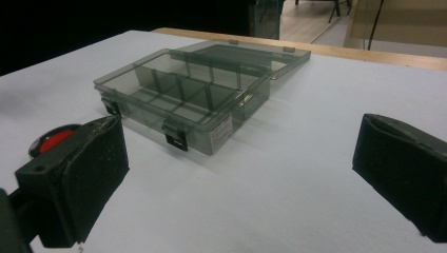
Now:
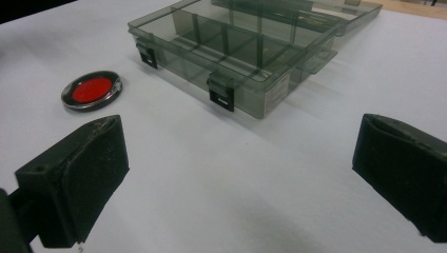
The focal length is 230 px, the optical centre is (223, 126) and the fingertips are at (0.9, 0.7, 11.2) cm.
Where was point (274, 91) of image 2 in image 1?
[219, 130]
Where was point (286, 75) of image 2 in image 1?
[228, 116]
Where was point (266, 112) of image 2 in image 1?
[214, 149]
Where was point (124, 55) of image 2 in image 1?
[91, 108]
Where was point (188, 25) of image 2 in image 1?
[149, 78]
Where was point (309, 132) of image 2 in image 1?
[251, 162]
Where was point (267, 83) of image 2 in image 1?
[211, 124]
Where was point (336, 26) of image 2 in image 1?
[270, 72]
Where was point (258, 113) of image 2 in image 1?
[208, 150]
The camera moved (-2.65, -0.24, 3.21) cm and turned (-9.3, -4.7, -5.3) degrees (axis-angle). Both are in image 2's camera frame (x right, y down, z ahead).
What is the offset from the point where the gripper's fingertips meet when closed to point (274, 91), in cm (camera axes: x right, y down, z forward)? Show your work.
Same point in image 1: (219, 130)
Lens distortion: small
Without the rotation = (219, 130) rotated by (9.3, 4.7, 5.3) degrees = (239, 93)
Shift in x = 239 - 274 = -35 px
Pixels from centre = 239 - 223 = 16 px
Depth = (focal length × move right - pixels from centre × move ahead) / shift = (230 × (-2.65) - 16 × 3.21) / (-35) = (-609.5 - 51.36) / (-35) = -660.86 / (-35) = 18.9 cm
Right of the camera = (x - centre x) × depth / focal length = (274 - 223) × 18.9 / 230 = 4.2 cm
Down from the camera = (y - centre y) × depth / focal length = (91 - 126) × 18.9 / 230 = -2.9 cm
From the fingertips = (right, down, depth) - fingertips = (4.2, -2.9, 18.9) - (0.9, 0.7, 11.2) = (3.3, -3.6, 7.7) cm
Between the fingers? no
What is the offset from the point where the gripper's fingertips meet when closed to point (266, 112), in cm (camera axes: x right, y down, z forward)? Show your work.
Same point in image 1: (214, 149)
Lens distortion: small
Without the rotation = (214, 149) rotated by (9.3, 4.7, 5.3) degrees = (233, 112)
Shift in x = 233 - 266 = -33 px
Pixels from centre = 233 - 223 = 10 px
Depth = (focal length × move right - pixels from centre × move ahead) / shift = (230 × (-2.65) - 10 × 3.21) / (-33) = (-609.5 - 32.1) / (-33) = -641.6 / (-33) = 19.4 cm
Right of the camera = (x - centre x) × depth / focal length = (266 - 223) × 19.4 / 230 = 3.6 cm
Down from the camera = (y - centre y) × depth / focal length = (112 - 126) × 19.4 / 230 = -1.2 cm
From the fingertips = (right, down, depth) - fingertips = (3.6, -1.2, 19.4) - (0.9, 0.7, 11.2) = (2.7, -1.9, 8.2) cm
Between the fingers? no
